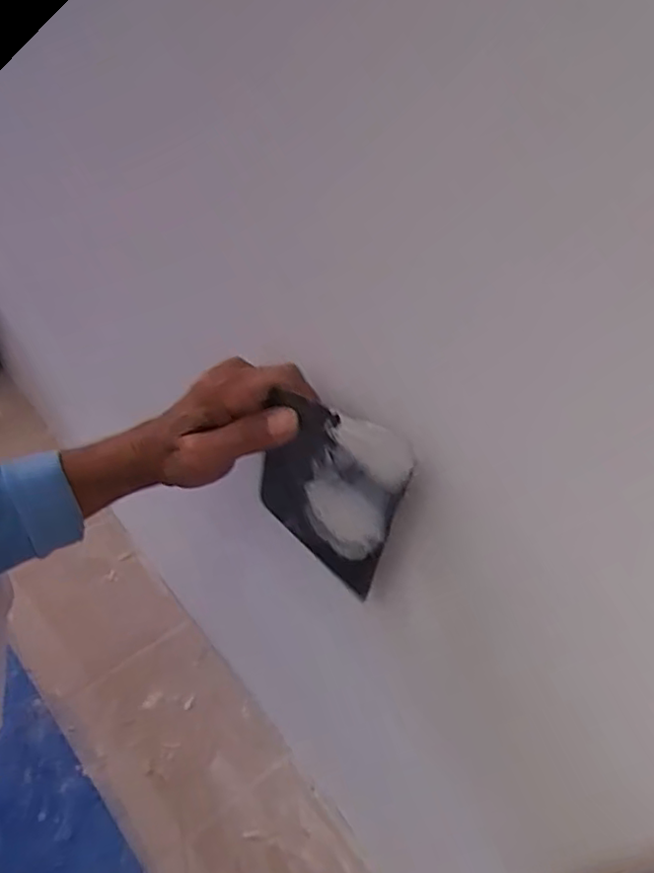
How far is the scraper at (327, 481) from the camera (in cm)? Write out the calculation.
Opposite edges: (402, 437), (347, 587)
Actual size ≈ 10.1 cm
Size in pixels = √((402 − 347)² + (587 − 437)²) = 160 px
Focal length ≈ 630 px
Depth = focal length × actual size ÷ size in pixels = 630 × 10.1 ÷ 160 = 39.8 cm
